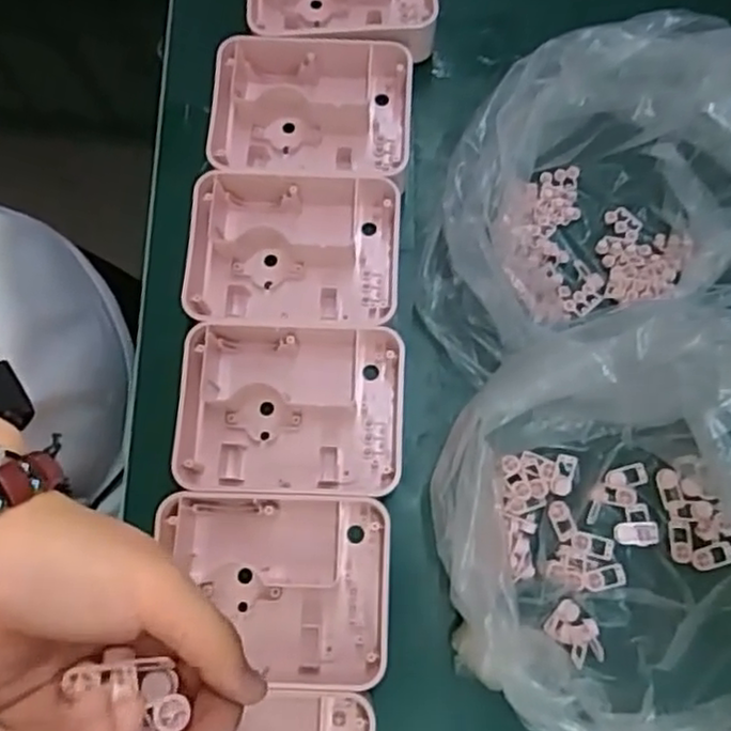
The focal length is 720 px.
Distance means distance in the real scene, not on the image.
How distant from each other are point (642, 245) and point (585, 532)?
0.620 feet

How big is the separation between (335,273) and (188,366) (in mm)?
112

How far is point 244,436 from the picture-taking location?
0.442m

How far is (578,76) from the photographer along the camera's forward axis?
1.400ft

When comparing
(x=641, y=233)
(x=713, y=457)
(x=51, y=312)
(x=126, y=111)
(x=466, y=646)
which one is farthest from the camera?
(x=126, y=111)

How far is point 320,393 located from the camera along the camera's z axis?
456 mm

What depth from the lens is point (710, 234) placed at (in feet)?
1.418

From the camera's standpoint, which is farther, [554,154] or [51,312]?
[554,154]

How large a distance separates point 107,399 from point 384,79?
0.283m

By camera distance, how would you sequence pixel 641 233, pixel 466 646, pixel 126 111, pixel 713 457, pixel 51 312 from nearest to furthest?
pixel 713 457 → pixel 466 646 → pixel 51 312 → pixel 641 233 → pixel 126 111

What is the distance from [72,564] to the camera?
21.7cm

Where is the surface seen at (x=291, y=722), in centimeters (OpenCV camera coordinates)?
(-4.1, 19.6, 40.1)

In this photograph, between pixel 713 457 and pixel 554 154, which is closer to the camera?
pixel 713 457

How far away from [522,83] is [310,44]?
0.460ft

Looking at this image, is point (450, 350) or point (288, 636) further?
point (450, 350)

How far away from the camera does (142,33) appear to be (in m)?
1.028

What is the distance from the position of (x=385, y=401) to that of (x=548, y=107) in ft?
0.689

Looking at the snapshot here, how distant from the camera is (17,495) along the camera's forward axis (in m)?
0.219

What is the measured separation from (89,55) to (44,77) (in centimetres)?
11.2

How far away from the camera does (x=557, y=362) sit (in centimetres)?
33.9

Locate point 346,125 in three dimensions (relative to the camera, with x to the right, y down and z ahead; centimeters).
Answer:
(-1.2, -16.2, 48.5)

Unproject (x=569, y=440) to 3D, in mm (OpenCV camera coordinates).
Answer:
(122, 45, 429)

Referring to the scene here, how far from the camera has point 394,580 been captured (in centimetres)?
44.6
